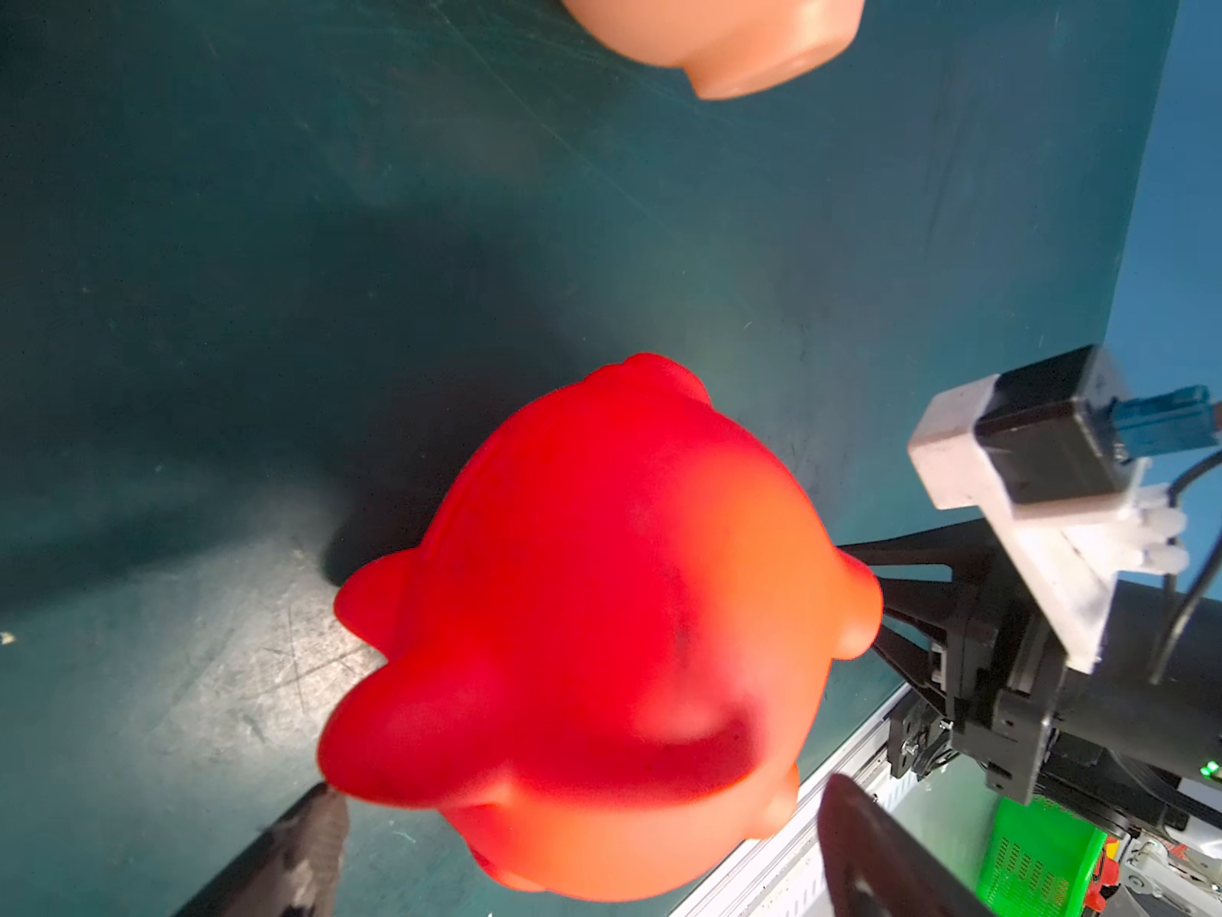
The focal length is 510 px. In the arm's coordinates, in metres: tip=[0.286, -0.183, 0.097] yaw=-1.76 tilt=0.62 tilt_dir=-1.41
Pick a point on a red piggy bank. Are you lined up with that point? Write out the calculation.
Red piggy bank: at (609, 620)
Spot straight below the gripper: (580, 765)
Error right in the image ≈ 0.003 m
Error up in the image ≈ 0.029 m
Image right, in the arm's axes = (cos(yaw), sin(yaw)) = (cos(-1.76), sin(-1.76)) = (-0.188, -0.982)
Image up, in the arm's axes = (-sin(yaw), cos(yaw)) = (0.982, -0.188)
Move = error right × image right + error up × image up = 0.003 × (-0.188, -0.982) + 0.029 × (0.982, -0.188) = (0.028, -0.008) m
Target = tip + move = (0.286, -0.183) + (0.028, -0.008) = (0.314, -0.191) m
Distance to move = √(0.028² + (-0.008)²) = 0.029 m
Lined up (within 0.02 m)? 0.029 ≥ 0.02, so no
